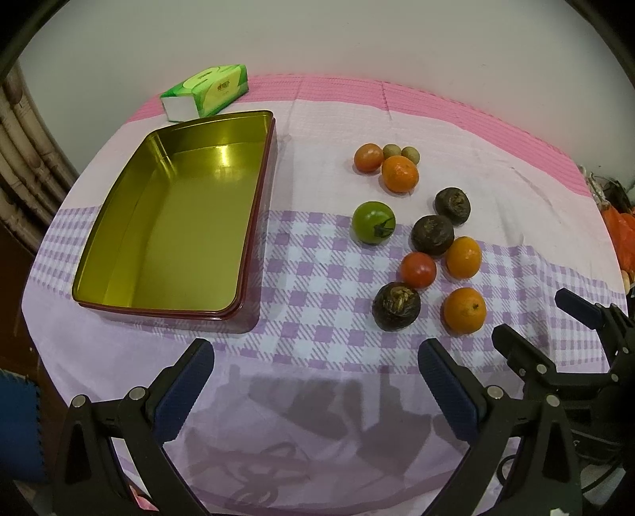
What gripper opening do I need for the green tomato located at (373, 222)? Answer in cm.
3.8
What is the depth value of the red tomato located at (418, 270)? Answer in cm.
18.0
Which is closer to the camera if you compare the orange-red tomato located at (368, 158) and the green tissue pack?
orange-red tomato
